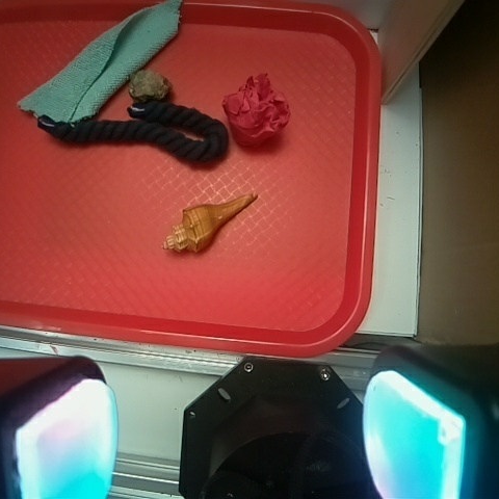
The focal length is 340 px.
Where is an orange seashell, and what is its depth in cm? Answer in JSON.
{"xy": [207, 221], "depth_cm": 27.3}
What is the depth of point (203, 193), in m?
0.298
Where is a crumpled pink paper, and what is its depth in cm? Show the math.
Pixel: (255, 108)
Edge pixels: (238, 89), (273, 138)
Span in pixels = sqrt((273 - 238)^2 + (138 - 89)^2) = 60 px
Real span: about 4.5 cm
Distance = focal length * real span / span in pixels = 340 * 4.5 / 60 = 25.5 cm
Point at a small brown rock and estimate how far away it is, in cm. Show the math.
Pixel: (150, 84)
Edge pixels: (129, 86), (168, 82)
Span in pixels = sqrt((168 - 129)^2 + (86 - 82)^2) = 39 px
Real span: about 3.3 cm
Distance = focal length * real span / span in pixels = 340 * 3.3 / 39 = 28.8 cm
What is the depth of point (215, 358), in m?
0.285
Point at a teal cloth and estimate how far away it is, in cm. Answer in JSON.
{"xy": [106, 62], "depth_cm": 30.4}
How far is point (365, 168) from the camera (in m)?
0.286
